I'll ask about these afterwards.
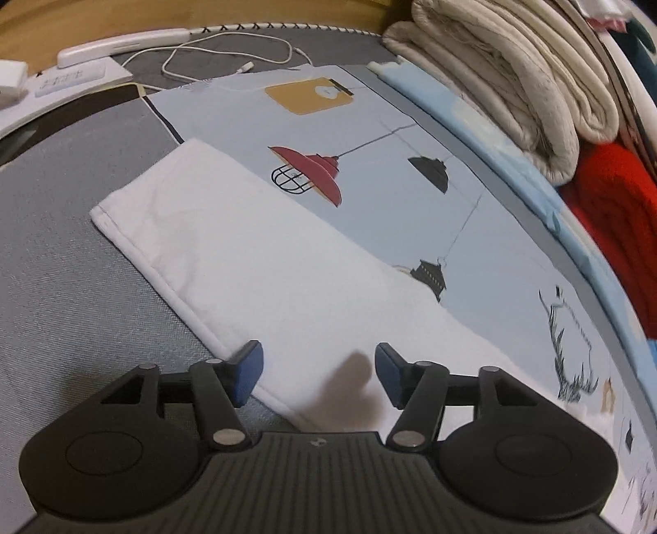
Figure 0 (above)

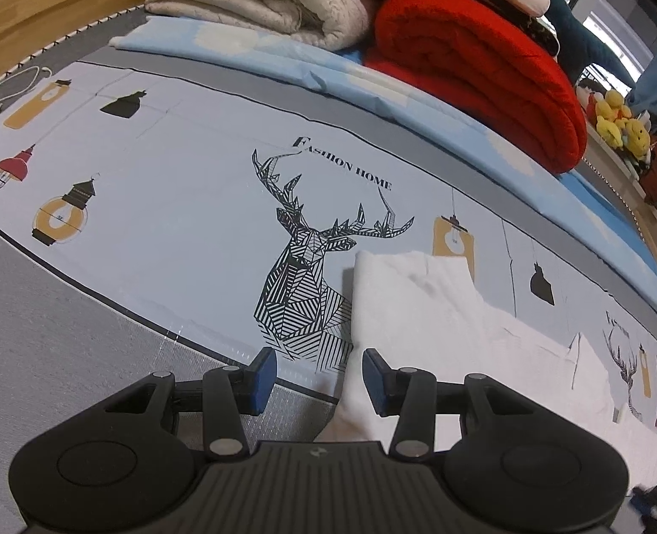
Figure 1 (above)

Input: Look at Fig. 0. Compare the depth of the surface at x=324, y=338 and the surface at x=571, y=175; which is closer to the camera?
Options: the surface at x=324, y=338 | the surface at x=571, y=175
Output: the surface at x=324, y=338
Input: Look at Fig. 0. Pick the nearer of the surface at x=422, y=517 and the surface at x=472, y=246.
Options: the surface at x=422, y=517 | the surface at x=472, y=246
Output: the surface at x=422, y=517
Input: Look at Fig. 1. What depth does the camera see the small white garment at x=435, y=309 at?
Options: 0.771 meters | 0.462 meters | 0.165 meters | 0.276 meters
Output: 0.276 meters
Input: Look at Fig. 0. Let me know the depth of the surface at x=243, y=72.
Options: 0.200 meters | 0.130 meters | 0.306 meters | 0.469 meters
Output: 0.306 meters
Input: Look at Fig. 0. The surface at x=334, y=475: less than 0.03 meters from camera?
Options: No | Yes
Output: No
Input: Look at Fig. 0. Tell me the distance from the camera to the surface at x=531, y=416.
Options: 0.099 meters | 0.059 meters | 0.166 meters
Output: 0.059 meters
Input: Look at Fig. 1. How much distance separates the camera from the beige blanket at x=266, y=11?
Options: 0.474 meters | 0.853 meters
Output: 0.474 meters
